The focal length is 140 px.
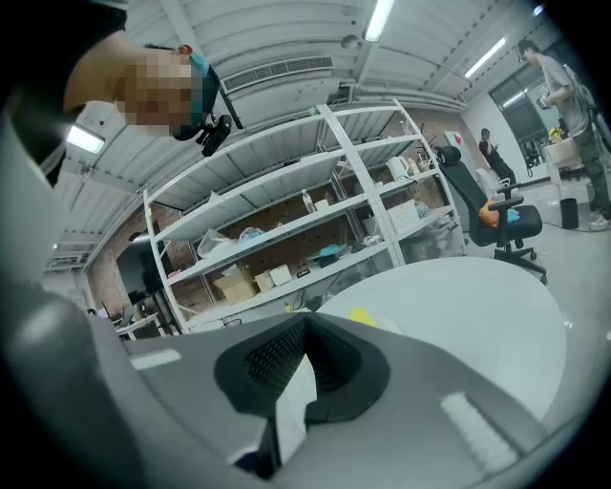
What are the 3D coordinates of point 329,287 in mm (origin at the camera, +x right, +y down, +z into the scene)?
(224, 459, 1380)

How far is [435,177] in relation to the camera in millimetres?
1646

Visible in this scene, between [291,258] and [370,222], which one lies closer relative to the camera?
[370,222]

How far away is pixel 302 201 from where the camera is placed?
1627 mm

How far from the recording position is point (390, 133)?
5.410 ft

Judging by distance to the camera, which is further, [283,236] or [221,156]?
[283,236]

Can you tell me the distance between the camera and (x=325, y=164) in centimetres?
114.2

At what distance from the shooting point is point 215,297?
152.3 centimetres

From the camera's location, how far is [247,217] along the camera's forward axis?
5.238 feet

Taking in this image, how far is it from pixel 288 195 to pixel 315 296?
1.13 meters

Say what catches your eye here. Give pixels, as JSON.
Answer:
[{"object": "corn", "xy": [364, 317]}, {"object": "table", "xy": [478, 314]}]

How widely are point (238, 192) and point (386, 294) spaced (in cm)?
108.0

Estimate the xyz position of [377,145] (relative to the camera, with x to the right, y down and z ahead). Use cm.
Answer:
(60.9, -83.2, 104.2)

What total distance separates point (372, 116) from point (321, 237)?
1460 mm

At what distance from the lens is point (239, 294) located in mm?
1030

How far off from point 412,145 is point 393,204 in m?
0.93

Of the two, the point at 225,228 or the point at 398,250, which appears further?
the point at 225,228

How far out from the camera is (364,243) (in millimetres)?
1164
